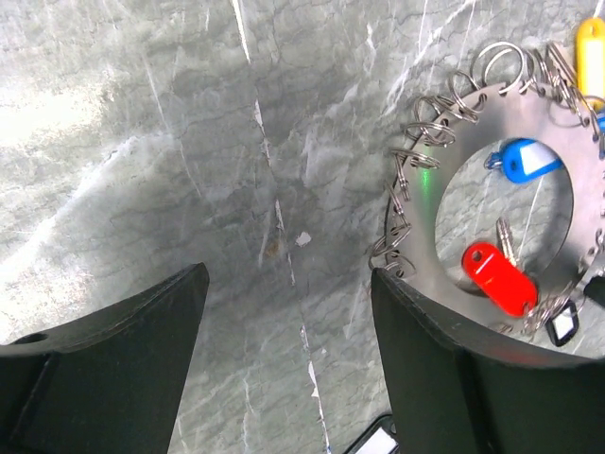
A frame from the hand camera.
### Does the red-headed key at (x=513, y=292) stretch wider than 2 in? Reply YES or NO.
NO

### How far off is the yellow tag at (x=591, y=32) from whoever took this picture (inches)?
I'd estimate 8 in.

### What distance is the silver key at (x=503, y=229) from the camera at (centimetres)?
About 21 cm.

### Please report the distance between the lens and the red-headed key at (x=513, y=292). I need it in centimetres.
It's about 20 cm away.

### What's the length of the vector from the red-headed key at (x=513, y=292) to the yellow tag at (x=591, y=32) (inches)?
6 in or so.

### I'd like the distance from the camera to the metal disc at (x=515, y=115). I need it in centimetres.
The metal disc at (x=515, y=115) sits about 19 cm away.

